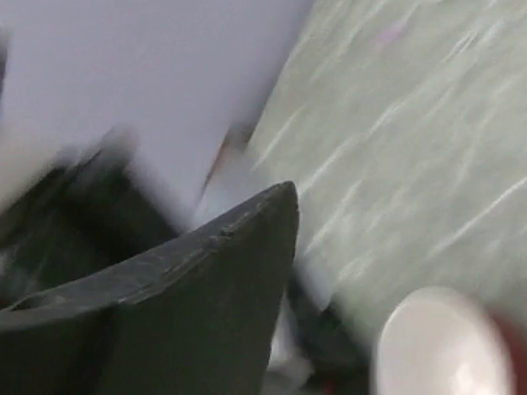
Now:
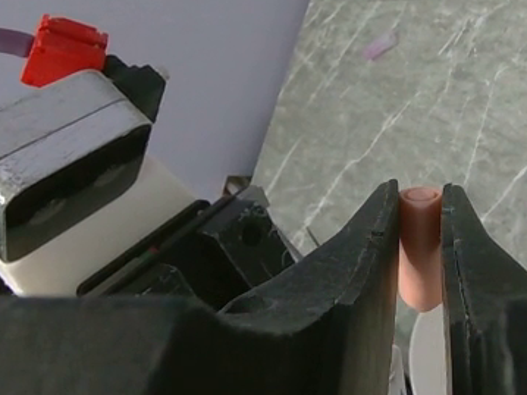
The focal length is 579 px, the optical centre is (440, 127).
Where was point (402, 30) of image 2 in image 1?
[414, 23]
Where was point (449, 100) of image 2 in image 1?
[452, 103]
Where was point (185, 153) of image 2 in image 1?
[186, 108]
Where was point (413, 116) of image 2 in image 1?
[414, 112]
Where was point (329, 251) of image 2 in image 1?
on the gripper
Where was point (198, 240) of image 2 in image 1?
moved
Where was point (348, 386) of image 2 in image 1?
on the gripper
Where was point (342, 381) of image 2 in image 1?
on the gripper
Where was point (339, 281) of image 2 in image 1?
on the gripper
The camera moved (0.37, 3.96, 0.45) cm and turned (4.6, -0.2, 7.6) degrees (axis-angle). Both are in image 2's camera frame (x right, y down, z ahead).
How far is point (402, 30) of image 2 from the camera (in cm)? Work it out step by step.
Match in image 1: (414, 23)
Lens distortion: small
Without the rotation = (414, 23) rotated by (-4.6, 0.2, -7.6) degrees = (406, 74)
Shift in y = 74 − 30 = 44 px
Pixels from centre = 74 − 127 = -53 px
Depth = (focal length × move down − pixels from centre × move ahead) / shift = (579 × 3.96 − (-53) × 0.45) / 44 = (2292.84 − (-23.85)) / 44 = 2316.69 / 44 = 52.7 cm
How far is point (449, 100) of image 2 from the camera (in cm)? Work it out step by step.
Match in image 1: (452, 103)
Lens distortion: small
Without the rotation = (452, 103) rotated by (-4.6, 0.2, -7.6) degrees = (454, 148)
Shift in y = 148 − 100 = 48 px
Pixels from centre = 148 − 127 = 21 px
Depth = (focal length × move down − pixels from centre × move ahead) / shift = (579 × 3.96 − 21 × 0.45) / 48 = (2292.84 − 9.45) / 48 = 2283.39 / 48 = 47.6 cm
